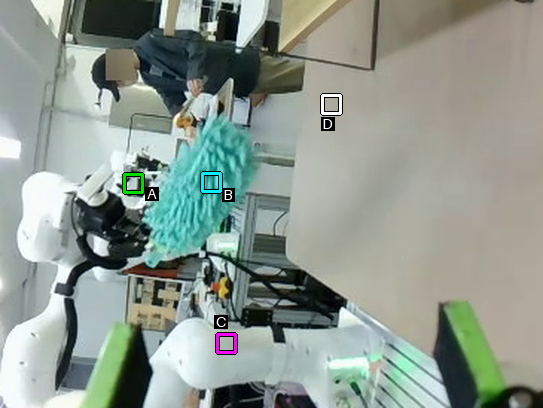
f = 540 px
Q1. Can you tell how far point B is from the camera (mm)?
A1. 675

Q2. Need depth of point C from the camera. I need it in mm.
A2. 987

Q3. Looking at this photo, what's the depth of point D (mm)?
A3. 1010

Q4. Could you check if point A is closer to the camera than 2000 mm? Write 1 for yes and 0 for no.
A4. 1

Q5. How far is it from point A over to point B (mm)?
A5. 274

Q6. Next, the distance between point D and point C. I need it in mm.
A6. 486

